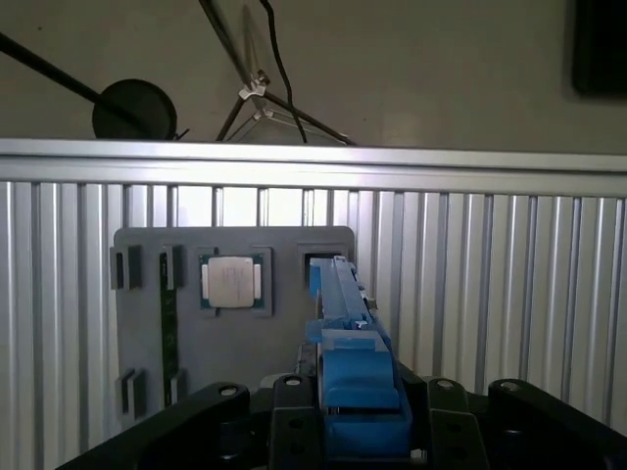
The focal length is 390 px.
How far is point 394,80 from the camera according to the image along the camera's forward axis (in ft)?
3.776

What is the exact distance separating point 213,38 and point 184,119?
25.6 centimetres

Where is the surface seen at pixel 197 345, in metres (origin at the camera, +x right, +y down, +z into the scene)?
(-0.100, 0.091, 0.335)

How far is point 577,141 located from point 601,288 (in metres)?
1.032

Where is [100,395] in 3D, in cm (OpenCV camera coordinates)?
(-19.0, 13.8, 34.3)

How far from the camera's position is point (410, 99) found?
1153 millimetres

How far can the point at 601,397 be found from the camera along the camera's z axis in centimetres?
35.0

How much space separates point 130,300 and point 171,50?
1.051 meters

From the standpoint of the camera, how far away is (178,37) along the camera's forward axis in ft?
3.749

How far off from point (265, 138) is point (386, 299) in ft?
2.759

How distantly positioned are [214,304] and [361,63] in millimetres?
1035

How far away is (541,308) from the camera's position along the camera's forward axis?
13.66 inches

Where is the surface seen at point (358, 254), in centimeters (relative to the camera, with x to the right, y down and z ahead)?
(4.0, 1.2, 34.2)

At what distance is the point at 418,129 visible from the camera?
3.791 feet

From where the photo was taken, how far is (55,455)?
344 mm

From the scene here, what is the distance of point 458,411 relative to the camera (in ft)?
0.317

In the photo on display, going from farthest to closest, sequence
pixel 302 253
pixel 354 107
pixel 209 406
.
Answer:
1. pixel 354 107
2. pixel 302 253
3. pixel 209 406

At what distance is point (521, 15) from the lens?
1.155m

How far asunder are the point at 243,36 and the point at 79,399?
1.087 metres

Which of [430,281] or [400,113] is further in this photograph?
[400,113]

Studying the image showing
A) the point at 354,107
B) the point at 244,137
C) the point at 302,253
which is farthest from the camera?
the point at 354,107

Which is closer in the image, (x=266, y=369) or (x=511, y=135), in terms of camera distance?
(x=266, y=369)
